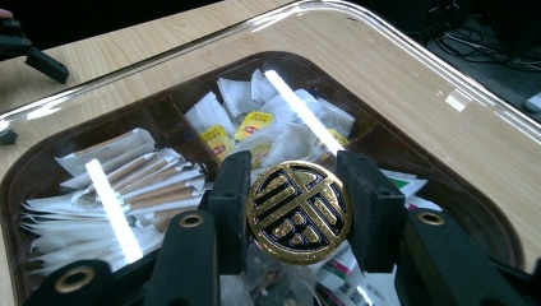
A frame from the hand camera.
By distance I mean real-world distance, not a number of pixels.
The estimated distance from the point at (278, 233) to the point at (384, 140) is 173 mm.
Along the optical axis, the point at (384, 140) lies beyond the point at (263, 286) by 73 mm.
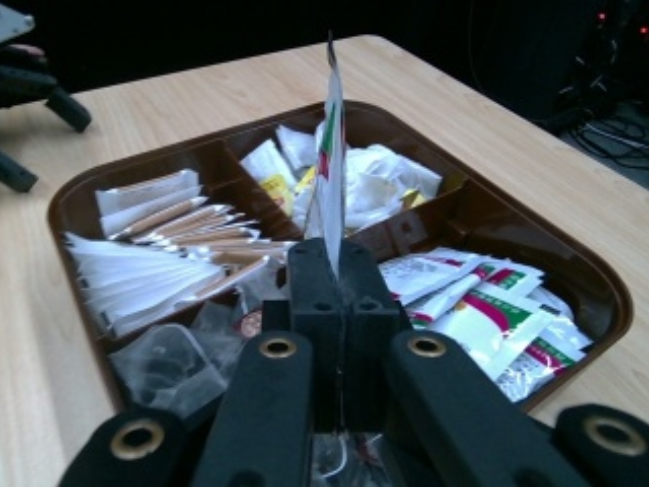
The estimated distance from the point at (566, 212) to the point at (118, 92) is 459 mm.
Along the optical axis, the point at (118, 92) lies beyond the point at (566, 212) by 82 mm.
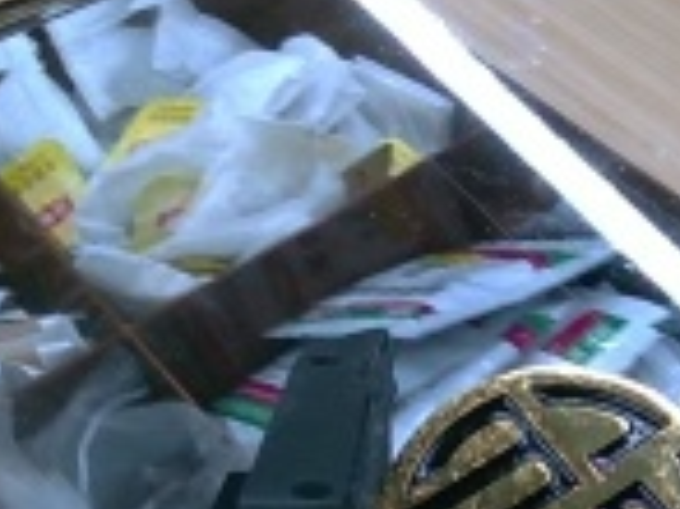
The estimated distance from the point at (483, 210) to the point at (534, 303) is 46 mm.
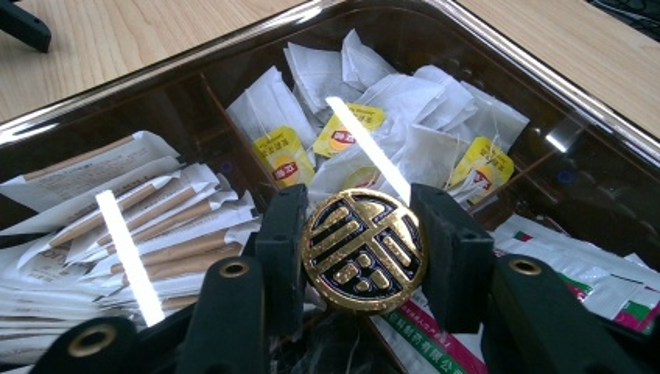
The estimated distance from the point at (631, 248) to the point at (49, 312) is 231 mm.
